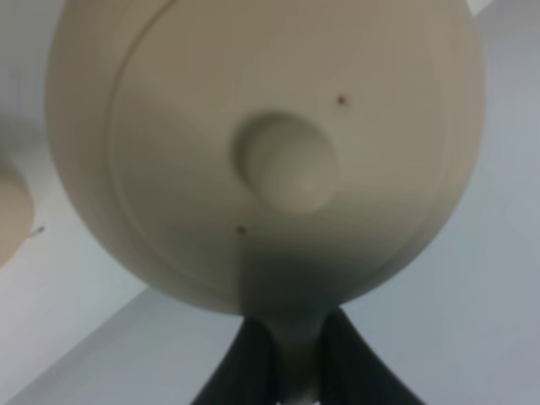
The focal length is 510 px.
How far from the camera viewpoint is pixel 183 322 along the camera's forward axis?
1.448ft

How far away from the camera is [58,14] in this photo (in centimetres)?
14.8

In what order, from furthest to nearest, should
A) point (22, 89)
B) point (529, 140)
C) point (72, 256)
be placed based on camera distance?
point (529, 140) > point (72, 256) > point (22, 89)

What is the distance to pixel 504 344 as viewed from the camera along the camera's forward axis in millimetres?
394

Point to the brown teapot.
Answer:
(270, 143)

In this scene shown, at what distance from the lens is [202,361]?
0.438 m

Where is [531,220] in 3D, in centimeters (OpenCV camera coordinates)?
(19.5, 1.1, 38.2)

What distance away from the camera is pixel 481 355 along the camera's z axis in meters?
0.402

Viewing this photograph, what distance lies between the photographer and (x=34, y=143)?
0.616ft

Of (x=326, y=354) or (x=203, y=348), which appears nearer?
(x=326, y=354)

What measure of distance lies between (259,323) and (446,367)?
352 millimetres

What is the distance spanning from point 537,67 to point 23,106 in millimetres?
361

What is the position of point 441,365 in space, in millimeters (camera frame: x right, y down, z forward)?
(139, 128, 412)

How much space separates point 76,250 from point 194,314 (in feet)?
0.565

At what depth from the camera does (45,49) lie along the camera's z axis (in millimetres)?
156

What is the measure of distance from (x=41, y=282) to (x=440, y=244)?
0.291 metres

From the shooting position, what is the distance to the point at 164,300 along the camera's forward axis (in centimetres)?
44.4

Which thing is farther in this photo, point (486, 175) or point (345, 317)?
point (486, 175)
